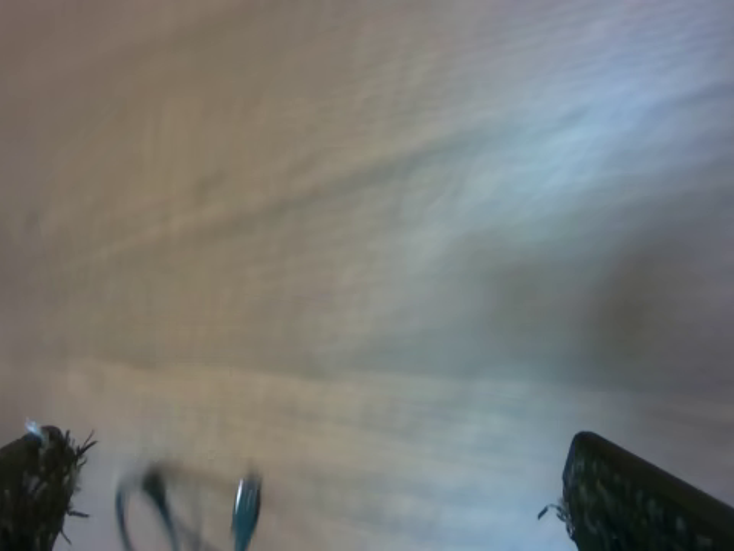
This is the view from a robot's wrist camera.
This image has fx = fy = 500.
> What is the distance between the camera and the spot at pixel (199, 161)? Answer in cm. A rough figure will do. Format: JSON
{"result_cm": 30}
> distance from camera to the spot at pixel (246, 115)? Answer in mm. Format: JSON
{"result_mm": 279}
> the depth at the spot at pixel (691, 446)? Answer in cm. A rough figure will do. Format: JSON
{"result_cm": 21}
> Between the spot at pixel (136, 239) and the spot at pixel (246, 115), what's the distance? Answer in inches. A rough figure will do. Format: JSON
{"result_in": 5}
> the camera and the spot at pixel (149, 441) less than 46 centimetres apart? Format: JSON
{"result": true}
